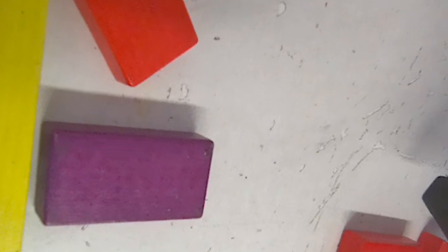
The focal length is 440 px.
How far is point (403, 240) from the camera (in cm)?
25.6
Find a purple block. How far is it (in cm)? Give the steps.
Position in the image: (122, 175)
Edge pixels: (45, 173), (207, 184)
Span in the image = √((207 − 45)² + (184 − 173)²) = 162 px
Physical span ≈ 5.7 cm
Distance from the camera = focal length × physical span ÷ span in the image = 440 × 5.7 ÷ 162 = 15.5 cm
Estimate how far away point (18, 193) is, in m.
0.13
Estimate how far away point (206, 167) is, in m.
0.16
